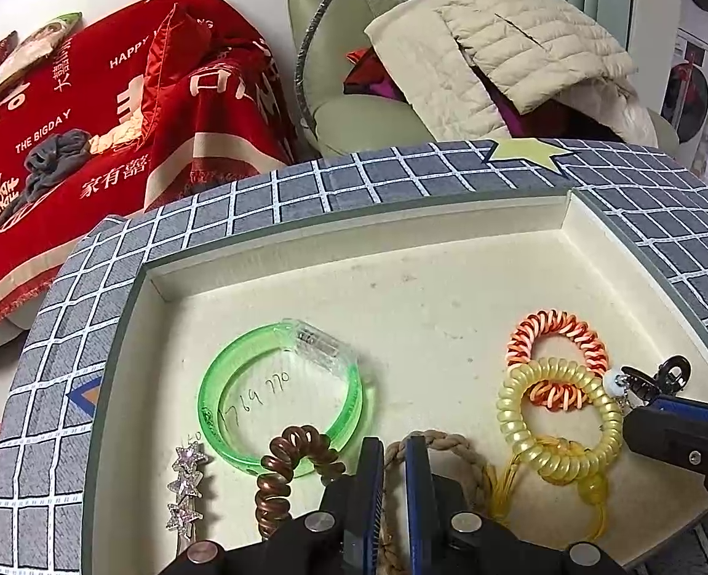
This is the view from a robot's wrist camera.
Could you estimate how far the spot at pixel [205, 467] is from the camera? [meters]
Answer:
~0.145 metres
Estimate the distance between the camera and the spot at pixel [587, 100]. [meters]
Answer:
~0.555 metres
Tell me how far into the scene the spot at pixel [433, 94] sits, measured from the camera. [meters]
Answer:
~0.584 metres
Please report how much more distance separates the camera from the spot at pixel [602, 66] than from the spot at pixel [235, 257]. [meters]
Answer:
~0.245 metres
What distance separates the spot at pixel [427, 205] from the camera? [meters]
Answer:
~0.228 metres
